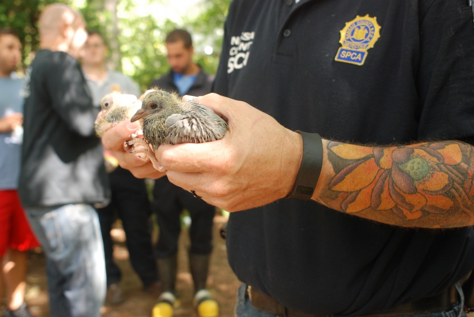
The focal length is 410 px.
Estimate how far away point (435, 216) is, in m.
0.829
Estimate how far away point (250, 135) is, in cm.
79.4
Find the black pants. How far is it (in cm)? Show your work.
Location: (132, 226)
Edges: (121, 169), (143, 284)
Apparent size = sqrt((143 - 121)^2 + (284 - 169)^2) = 117 px
Physical size: about 83.8 cm
Depth = focal length * physical size / apparent size = 410 * 83.8 / 117 = 293.7 cm
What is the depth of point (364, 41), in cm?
93.8
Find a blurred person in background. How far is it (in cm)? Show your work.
Location: (63, 166)
Edges: (52, 5), (75, 316)
Apparent size = sqrt((75 - 52)^2 + (316 - 5)^2) = 312 px
Physical size: about 147.9 cm
Depth = focal length * physical size / apparent size = 410 * 147.9 / 312 = 194.4 cm
